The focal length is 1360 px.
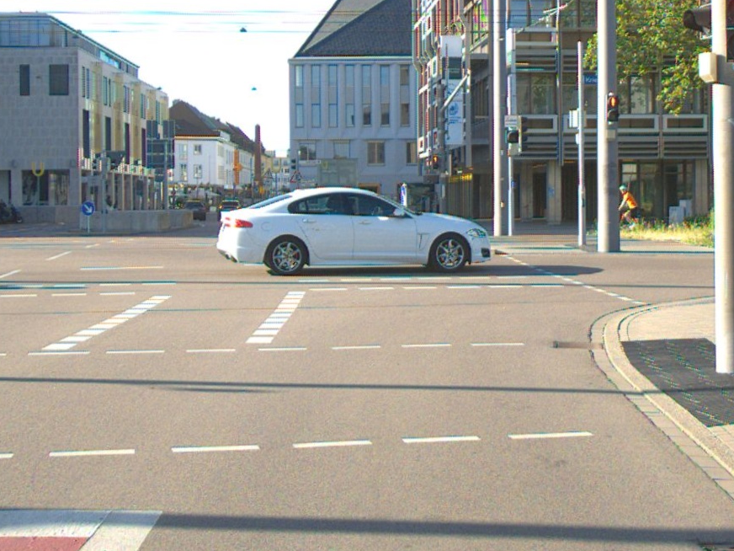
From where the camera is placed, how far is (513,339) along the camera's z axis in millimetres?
13650

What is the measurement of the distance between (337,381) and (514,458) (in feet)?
11.1

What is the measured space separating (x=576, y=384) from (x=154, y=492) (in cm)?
461

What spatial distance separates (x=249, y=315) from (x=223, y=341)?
9.99 ft

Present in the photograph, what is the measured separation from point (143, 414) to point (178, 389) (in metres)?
1.13

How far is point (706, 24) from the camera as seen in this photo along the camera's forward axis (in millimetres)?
56684

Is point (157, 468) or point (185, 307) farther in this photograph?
point (185, 307)

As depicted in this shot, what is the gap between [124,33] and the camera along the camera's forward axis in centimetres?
3675

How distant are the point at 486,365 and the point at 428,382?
1.19 m

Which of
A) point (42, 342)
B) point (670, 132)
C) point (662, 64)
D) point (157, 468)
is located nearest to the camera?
point (157, 468)

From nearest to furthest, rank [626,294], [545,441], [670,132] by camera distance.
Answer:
[545,441]
[626,294]
[670,132]

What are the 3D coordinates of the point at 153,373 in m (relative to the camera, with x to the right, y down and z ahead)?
(-1.76, 0.76, 11.39)

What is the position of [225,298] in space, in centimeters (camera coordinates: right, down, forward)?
(-197, 30, 1918)

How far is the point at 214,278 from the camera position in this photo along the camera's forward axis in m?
23.1

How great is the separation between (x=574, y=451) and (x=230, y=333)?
6946 millimetres

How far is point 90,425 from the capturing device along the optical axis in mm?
8893

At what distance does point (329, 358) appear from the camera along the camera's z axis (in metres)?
12.4

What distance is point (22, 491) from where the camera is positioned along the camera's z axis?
274 inches

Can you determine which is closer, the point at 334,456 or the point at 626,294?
the point at 334,456

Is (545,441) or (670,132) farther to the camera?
(670,132)

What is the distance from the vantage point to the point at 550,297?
18.9 metres

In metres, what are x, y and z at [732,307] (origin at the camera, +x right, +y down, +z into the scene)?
(4.58, 0.39, 16.85)

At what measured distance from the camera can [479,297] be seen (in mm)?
18924
